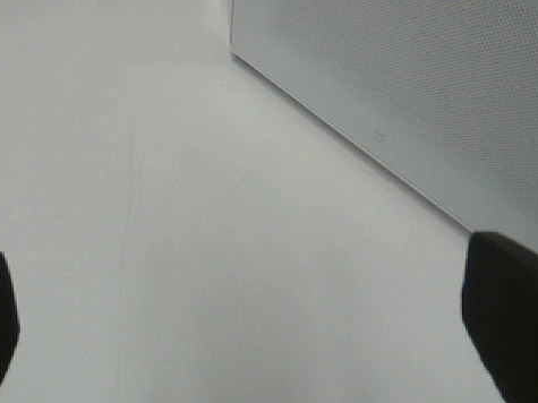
Q1. Is the microwave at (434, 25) still farther away than 60 cm along the line the tool tip is pointing? True or false?
A1. False.

Q2. By how much, and which way, is the microwave off to the side of the gripper? No need to be exact.
A2. 13 cm to the right.

